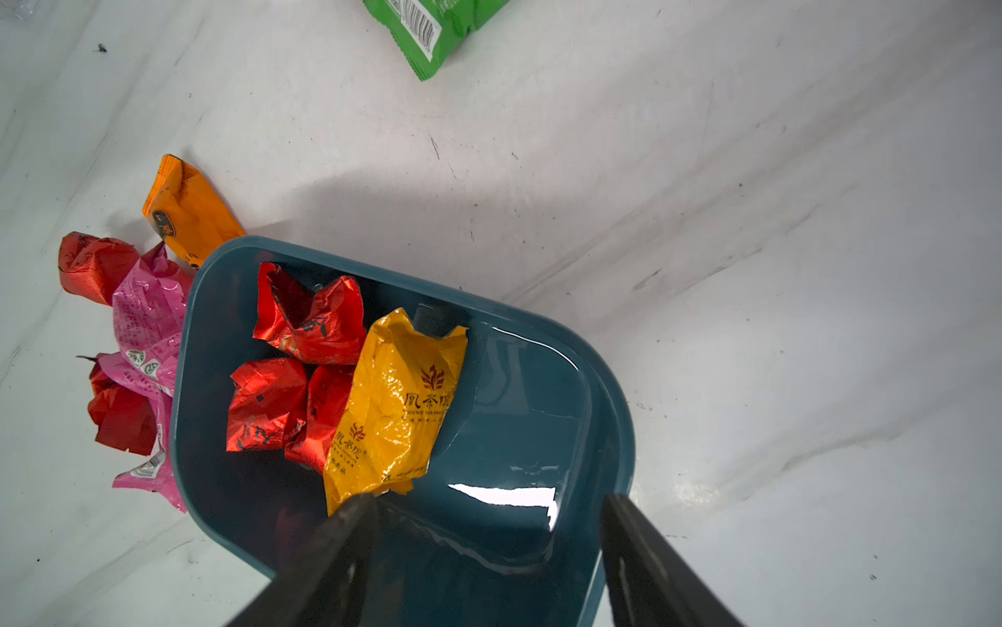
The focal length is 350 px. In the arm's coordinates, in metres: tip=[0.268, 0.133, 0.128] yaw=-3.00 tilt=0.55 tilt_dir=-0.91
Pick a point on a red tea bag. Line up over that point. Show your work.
Red tea bag: pixel (95, 262)
Where the gripper would land: (548, 411)
Offset right in the picture ≈ -0.337 m
Offset up in the picture ≈ 0.084 m
Picture right, in the arm's axes = (cos(yaw), sin(yaw)) = (cos(-3.00), sin(-3.00)) = (-0.990, -0.141)
Picture up, in the arm's axes = (-sin(yaw), cos(yaw)) = (0.141, -0.990)
Move = offset right × picture right + offset up × picture up = -0.337 × (-0.990, -0.141) + 0.084 × (0.141, -0.990) = (0.345, -0.036) m
Goal = tip + move = (0.268, 0.133) + (0.345, -0.036) = (0.613, 0.097) m
Distance to move = √(0.345² + (-0.036)²) = 0.347 m
Lined up before the move (within 0.02 m)? 0.347 ≥ 0.02, so no
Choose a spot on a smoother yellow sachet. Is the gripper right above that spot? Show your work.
Smoother yellow sachet: pixel (408, 367)
Where the gripper would land: (548, 411)
Offset right in the picture ≈ -0.060 m
Offset up in the picture ≈ 0.027 m
Picture right, in the arm's axes = (cos(yaw), sin(yaw)) = (cos(-3.00), sin(-3.00)) = (-0.990, -0.141)
Picture up, in the arm's axes = (-sin(yaw), cos(yaw)) = (0.141, -0.990)
Move = offset right × picture right + offset up × picture up = -0.060 × (-0.990, -0.141) + 0.027 × (0.141, -0.990) = (0.063, -0.018) m
Goal = tip + move = (0.268, 0.133) + (0.063, -0.018) = (0.331, 0.115) m
Distance to move = √(0.063² + (-0.018)²) = 0.066 m
Lined up (within 0.02 m)? 0.066 ≥ 0.02, so no
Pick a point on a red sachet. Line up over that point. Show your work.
Red sachet: pixel (266, 421)
Where the gripper would land: (548, 411)
Offset right in the picture ≈ -0.151 m
Offset up in the picture ≈ -0.007 m
Picture right, in the arm's axes = (cos(yaw), sin(yaw)) = (cos(-3.00), sin(-3.00)) = (-0.990, -0.141)
Picture up, in the arm's axes = (-sin(yaw), cos(yaw)) = (0.141, -0.990)
Move = offset right × picture right + offset up × picture up = -0.151 × (-0.990, -0.141) + (-0.007) × (0.141, -0.990) = (0.149, 0.028) m
Goal = tip + move = (0.268, 0.133) + (0.149, 0.028) = (0.417, 0.161) m
Distance to move = √(0.149² + 0.028²) = 0.152 m
Lined up before the move (within 0.02 m)? 0.152 ≥ 0.02, so no
